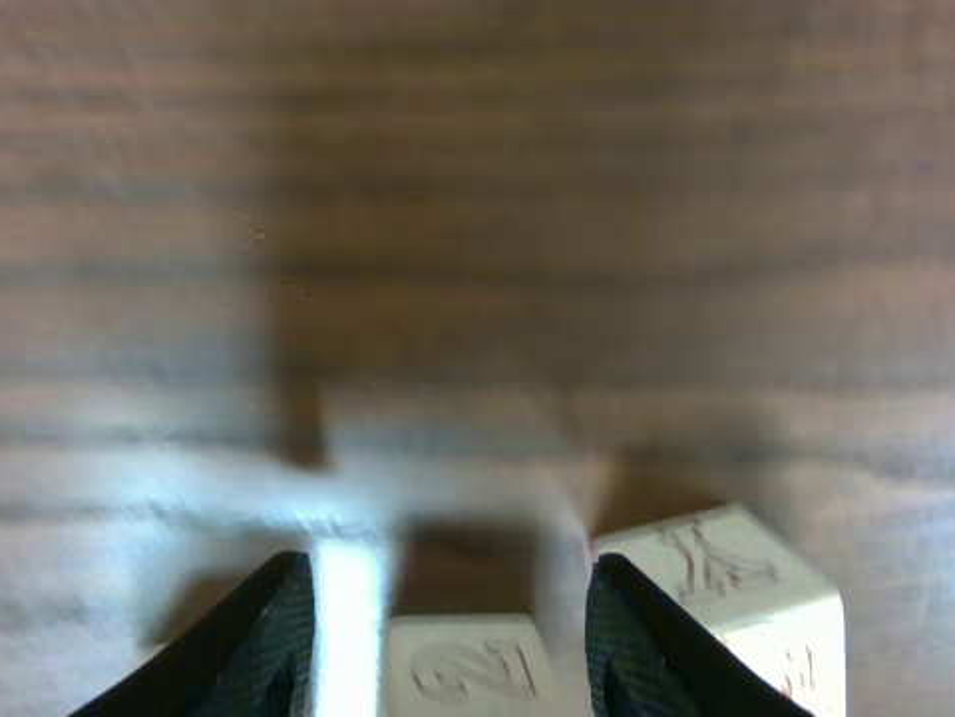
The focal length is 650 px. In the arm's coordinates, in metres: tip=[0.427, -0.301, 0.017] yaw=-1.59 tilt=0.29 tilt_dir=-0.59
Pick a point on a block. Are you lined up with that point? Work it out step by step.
Block: at (468, 664)
Spot straight below the gripper: (420, 518)
Error right in the picture ≈ 0.006 m
Error up in the picture ≈ -0.021 m
Picture right, in the arm's axes = (cos(yaw), sin(yaw)) = (cos(-1.59), sin(-1.59)) = (-0.019, -1.000)
Picture up, in the arm's axes = (-sin(yaw), cos(yaw)) = (1.000, -0.019)
Move = error right × picture right + error up × picture up = 0.006 × (-0.019, -1.000) + (-0.021) × (1.000, -0.019) = (-0.021, -0.006) m
Target = tip + move = (0.427, -0.301) + (-0.021, -0.006) = (0.406, -0.307) m
Distance to move = √((-0.021)² + (-0.006)²) = 0.022 m
Lined up (within 0.02 m)? 0.022 ≥ 0.02, so no
